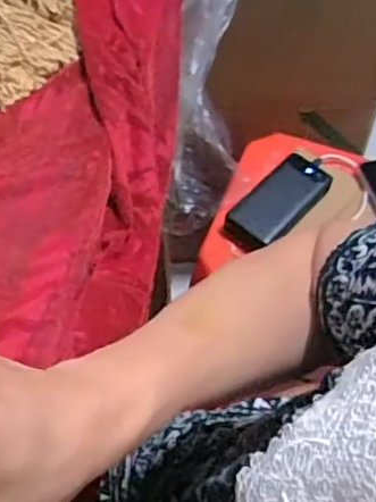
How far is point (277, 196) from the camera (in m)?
0.867
